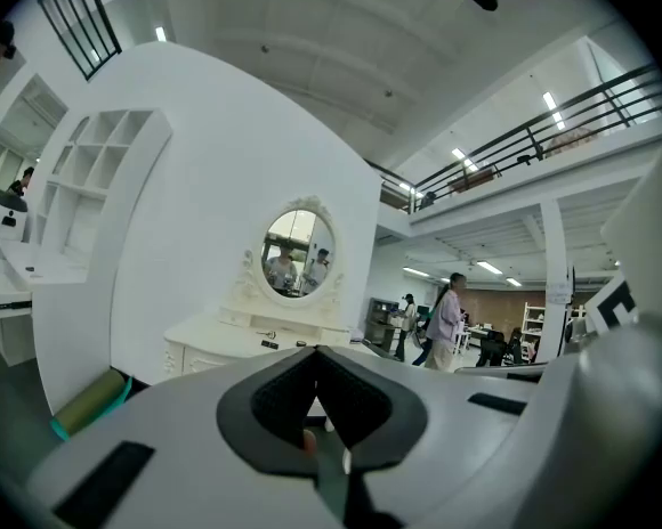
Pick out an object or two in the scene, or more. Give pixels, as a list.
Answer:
- person (445, 320)

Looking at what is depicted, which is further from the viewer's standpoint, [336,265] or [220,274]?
[336,265]

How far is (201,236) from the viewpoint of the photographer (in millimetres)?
862

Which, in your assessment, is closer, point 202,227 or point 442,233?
point 202,227

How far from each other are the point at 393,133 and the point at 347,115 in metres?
1.35

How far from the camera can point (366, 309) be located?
411.7 centimetres

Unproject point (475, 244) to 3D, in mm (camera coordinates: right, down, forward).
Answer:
(3034, -398, 3077)

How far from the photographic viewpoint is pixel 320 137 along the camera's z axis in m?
1.15

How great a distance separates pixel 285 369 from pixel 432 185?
4.12 metres

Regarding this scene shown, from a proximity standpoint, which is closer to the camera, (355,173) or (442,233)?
(355,173)

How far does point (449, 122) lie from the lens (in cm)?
266.4

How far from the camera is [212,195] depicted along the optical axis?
889mm

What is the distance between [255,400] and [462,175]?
12.144ft

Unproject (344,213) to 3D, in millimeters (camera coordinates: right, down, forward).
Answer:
(94, -354, 1174)

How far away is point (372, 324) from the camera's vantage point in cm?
399.9

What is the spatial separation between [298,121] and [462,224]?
256.1 cm

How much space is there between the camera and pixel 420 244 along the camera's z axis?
12.349 feet

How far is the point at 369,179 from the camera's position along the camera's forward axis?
1287 millimetres
